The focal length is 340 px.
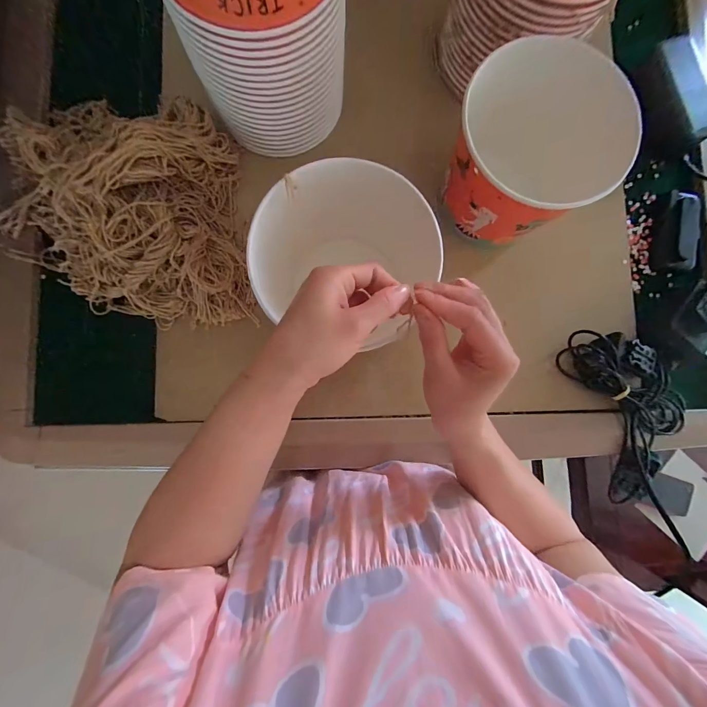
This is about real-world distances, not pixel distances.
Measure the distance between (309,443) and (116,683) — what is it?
0.240m

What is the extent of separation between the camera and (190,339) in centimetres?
40.5

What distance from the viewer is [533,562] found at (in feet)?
0.853

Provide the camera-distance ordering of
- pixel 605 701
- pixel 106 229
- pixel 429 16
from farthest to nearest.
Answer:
pixel 429 16, pixel 106 229, pixel 605 701

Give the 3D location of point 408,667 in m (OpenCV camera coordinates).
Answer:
(0.031, 0.176, 0.193)

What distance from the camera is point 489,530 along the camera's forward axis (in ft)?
0.902

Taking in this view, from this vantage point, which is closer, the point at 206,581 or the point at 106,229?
the point at 206,581

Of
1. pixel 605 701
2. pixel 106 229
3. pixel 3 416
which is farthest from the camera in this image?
pixel 3 416

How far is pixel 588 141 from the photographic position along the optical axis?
33.8cm

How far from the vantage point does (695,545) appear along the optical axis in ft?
2.512

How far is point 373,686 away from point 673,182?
0.649 metres

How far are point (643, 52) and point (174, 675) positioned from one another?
2.856 feet

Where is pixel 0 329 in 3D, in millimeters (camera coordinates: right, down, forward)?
(-401, -28, 389)

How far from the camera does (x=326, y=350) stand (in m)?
0.218

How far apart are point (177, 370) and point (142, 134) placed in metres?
0.249

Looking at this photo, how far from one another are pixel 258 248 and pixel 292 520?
9.85 inches

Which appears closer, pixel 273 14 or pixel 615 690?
pixel 615 690

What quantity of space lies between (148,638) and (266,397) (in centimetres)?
16.2

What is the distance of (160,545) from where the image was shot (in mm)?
273

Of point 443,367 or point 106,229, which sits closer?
point 443,367

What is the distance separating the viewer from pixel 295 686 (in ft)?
0.619

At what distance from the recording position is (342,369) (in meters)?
0.413

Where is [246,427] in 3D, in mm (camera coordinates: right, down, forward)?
(-73, 51, 235)
